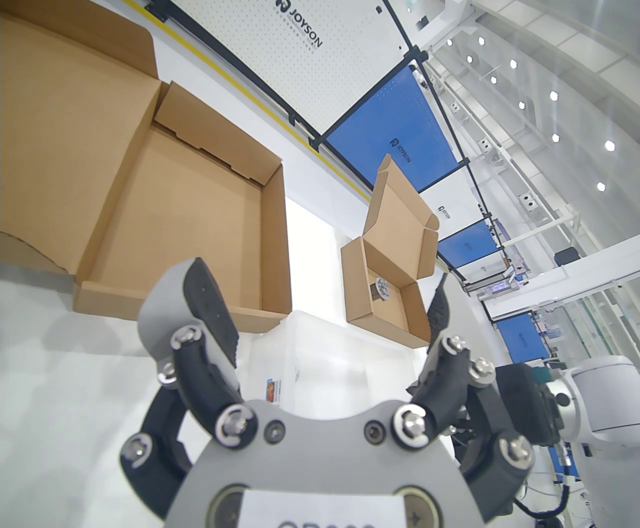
**Question:** Estimate, in the real 3D scene, the distance from the spot at pixel (145, 477) to the spot at pixel (285, 118).
**Answer:** 253 centimeters

**Question:** Estimate depth: the spot at pixel (149, 336).
**Answer:** 8 centimeters

**Question:** Kindly provide the distance between the spot at pixel (414, 114) and the spot at pixel (486, 243).
**Answer:** 255 centimeters

**Question:** Now find how far the spot at pixel (521, 81) is from the spot at pixel (149, 336).
**Answer:** 622 centimeters

**Question:** Say whether the spot at pixel (285, 118) sits closer to the lens than the spot at pixel (486, 243) does.
**Answer:** Yes

**Question:** Now determine: the spot at pixel (414, 114) or the spot at pixel (521, 305), which is farther from the camera?
**Answer:** The spot at pixel (521, 305)

**Question:** At what distance from the camera does the spot at pixel (145, 477) appear?
**Answer:** 6 centimeters

**Question:** Find the depth of the spot at pixel (521, 81).
**Answer:** 392 centimeters

